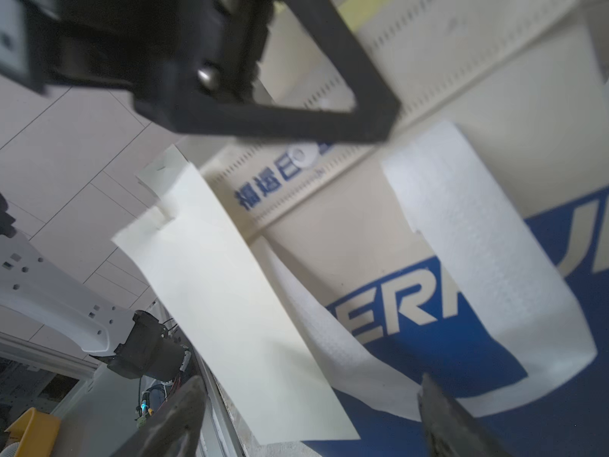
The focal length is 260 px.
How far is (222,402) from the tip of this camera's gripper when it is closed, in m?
0.392

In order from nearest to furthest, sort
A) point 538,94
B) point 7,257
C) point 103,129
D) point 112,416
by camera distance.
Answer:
point 538,94, point 7,257, point 112,416, point 103,129

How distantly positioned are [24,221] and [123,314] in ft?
1.307

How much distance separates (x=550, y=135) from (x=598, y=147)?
15 millimetres

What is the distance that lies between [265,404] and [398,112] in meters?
0.147

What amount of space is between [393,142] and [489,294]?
0.078 m

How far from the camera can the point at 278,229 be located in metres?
0.127

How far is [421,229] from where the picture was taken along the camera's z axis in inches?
4.43

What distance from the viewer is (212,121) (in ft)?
0.330

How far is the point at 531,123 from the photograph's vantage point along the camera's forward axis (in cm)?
9.0

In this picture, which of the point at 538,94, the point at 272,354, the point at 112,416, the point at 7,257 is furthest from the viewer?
the point at 112,416

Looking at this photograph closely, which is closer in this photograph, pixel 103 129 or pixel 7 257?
pixel 7 257

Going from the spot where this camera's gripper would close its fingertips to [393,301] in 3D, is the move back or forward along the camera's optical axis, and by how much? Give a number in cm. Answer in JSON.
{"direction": "forward", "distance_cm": 3.8}

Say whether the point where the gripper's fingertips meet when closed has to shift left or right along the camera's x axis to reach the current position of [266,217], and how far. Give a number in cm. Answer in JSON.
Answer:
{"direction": "left", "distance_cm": 2.1}

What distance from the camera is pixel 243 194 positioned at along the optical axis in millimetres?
119

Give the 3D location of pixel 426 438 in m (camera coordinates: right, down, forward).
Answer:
(0.041, 0.066, 0.082)

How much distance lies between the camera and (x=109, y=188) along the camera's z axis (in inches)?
25.35

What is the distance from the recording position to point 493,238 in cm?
10.4

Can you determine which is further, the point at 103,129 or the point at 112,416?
the point at 103,129

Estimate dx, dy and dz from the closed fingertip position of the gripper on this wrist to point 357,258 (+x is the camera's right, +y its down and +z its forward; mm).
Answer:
(24, -41, 36)

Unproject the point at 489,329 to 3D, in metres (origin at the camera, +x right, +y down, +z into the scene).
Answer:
(0.090, 0.046, 0.120)

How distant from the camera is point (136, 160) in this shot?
65.7 cm

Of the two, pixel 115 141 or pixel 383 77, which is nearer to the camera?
pixel 383 77

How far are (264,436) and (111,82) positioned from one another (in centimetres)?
17.2

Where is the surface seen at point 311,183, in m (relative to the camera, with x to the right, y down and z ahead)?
(0.003, -0.018, 0.115)

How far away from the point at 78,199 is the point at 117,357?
16.28 inches

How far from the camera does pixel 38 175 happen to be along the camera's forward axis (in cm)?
57.7
